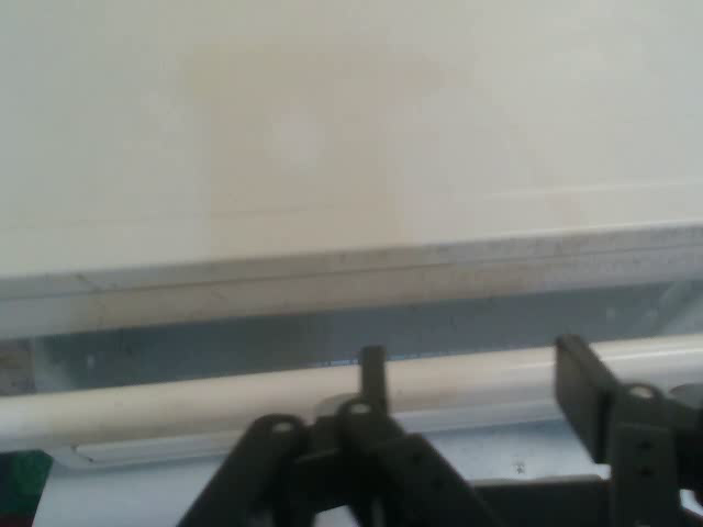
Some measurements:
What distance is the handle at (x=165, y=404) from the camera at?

Approx. 9 inches

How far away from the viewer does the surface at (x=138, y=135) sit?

Approx. 11 inches

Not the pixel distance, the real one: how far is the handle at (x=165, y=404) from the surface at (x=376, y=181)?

Approx. 5 inches

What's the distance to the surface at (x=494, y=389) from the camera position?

Approx. 10 inches

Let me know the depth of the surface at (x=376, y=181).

Approx. 11 inches

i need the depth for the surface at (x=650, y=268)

Approx. 12 inches

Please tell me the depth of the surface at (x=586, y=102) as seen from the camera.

Approx. 12 inches

